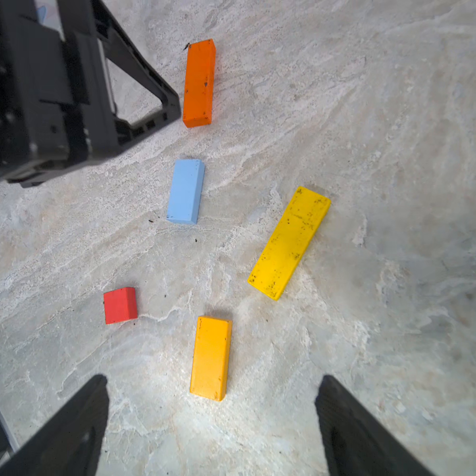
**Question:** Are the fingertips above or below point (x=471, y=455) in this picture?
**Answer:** Above

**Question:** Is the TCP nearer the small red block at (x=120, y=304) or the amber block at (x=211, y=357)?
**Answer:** The amber block

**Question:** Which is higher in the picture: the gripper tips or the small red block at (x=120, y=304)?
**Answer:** The small red block at (x=120, y=304)

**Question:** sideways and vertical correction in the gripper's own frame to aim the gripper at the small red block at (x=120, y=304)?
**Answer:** Left by 9.6 cm; down by 8.7 cm

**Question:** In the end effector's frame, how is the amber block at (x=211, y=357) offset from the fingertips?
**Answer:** Left by 0.5 cm; down by 9.8 cm; forward by 9.8 cm

